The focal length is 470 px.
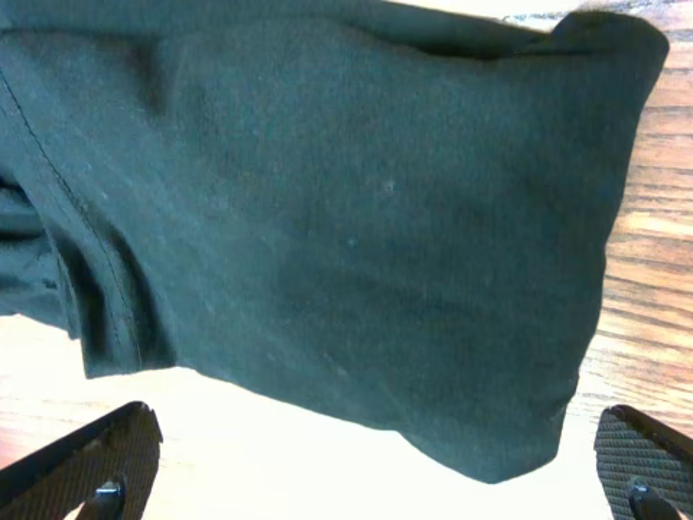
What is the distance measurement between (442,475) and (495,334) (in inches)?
4.13

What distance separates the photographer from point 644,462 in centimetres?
7.6

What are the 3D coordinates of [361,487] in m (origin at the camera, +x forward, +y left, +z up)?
(0.248, -0.008, -0.120)

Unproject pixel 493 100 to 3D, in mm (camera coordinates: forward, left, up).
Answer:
(129, -41, 45)

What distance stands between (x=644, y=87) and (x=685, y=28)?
1.6 centimetres

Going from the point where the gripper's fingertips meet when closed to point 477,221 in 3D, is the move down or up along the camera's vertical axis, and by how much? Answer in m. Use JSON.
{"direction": "up", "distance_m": 0.046}

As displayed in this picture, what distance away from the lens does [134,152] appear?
0.581 ft

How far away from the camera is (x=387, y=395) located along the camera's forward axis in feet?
0.56

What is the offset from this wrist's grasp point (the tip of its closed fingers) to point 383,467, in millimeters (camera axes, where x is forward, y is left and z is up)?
(139, -13, -70)

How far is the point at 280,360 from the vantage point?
0.635 ft

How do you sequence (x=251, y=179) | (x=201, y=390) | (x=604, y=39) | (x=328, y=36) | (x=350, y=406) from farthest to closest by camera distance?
(x=201, y=390), (x=350, y=406), (x=251, y=179), (x=328, y=36), (x=604, y=39)

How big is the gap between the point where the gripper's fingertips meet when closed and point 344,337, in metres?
0.08

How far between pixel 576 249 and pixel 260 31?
12.1 centimetres

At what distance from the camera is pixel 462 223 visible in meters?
0.14

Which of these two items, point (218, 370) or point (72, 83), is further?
point (218, 370)

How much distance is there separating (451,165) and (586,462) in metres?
0.14

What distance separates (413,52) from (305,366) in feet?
0.40

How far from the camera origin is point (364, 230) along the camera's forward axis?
15.5 centimetres

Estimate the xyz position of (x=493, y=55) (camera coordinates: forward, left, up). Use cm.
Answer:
(13.4, -4.3, 6.0)

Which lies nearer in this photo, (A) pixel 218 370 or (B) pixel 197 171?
(B) pixel 197 171

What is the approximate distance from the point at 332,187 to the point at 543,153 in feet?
0.22

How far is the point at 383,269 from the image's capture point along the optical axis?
15.8 cm

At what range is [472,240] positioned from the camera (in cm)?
14.4

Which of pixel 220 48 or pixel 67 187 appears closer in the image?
pixel 220 48

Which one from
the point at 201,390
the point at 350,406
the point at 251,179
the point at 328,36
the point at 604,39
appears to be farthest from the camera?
the point at 201,390

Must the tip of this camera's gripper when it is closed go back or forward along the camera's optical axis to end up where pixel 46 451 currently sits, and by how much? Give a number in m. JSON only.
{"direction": "back", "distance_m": 0.022}

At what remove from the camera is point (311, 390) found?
195mm
